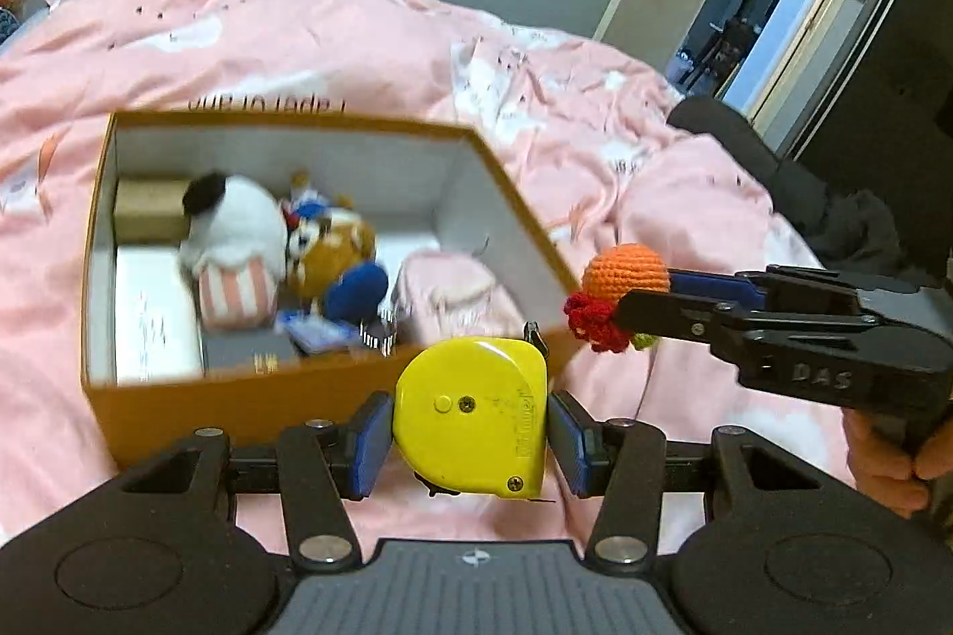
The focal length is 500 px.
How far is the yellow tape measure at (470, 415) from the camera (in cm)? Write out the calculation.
Real span: about 4.5 cm
Endpoints: (468, 494), (472, 338)
Apparent span = sqrt((472 - 468)^2 + (494 - 338)^2) = 156 px
Distance = focal length * real span / apparent span = 500 * 4.5 / 156 = 14.4 cm
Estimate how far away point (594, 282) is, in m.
0.226
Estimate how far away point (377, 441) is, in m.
0.122
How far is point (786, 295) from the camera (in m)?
0.212
